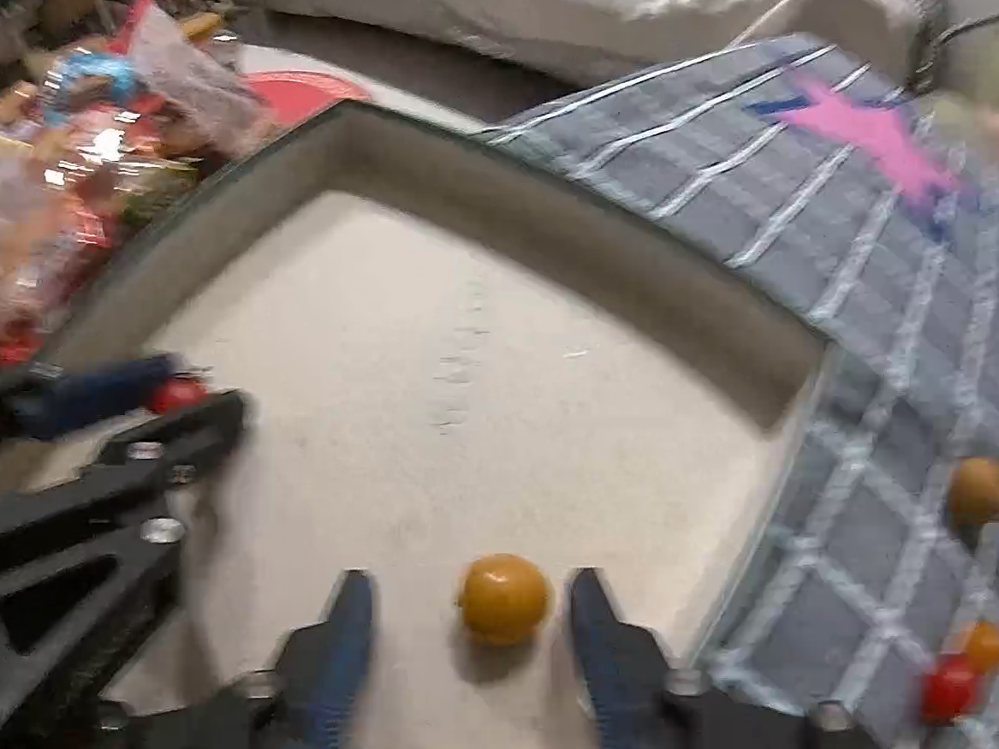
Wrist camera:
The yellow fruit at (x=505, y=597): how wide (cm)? 2.2 centimetres
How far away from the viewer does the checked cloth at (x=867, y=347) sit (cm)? 16.1 centimetres
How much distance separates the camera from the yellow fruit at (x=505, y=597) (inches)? 4.5 inches
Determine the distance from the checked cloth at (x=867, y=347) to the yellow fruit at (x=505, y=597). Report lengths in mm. 173 millimetres
